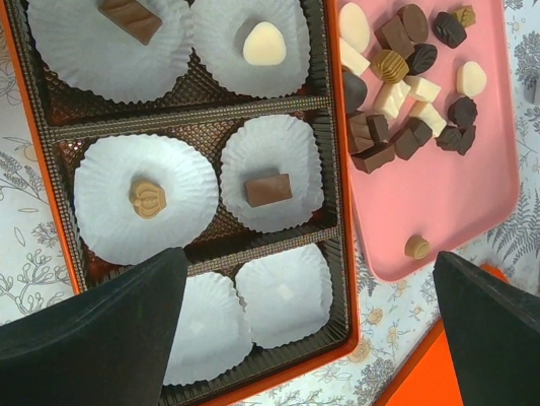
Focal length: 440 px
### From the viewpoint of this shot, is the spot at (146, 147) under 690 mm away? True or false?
True

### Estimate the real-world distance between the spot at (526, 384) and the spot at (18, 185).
~314 mm

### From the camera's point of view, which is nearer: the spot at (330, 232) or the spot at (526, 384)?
Going with the spot at (526, 384).

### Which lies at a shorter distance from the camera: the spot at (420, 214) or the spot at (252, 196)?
I'd say the spot at (252, 196).

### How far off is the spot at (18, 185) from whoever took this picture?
Close to 305 mm.

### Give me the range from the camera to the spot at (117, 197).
319 mm.

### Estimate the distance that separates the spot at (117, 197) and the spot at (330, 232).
About 162 mm, straight-line.

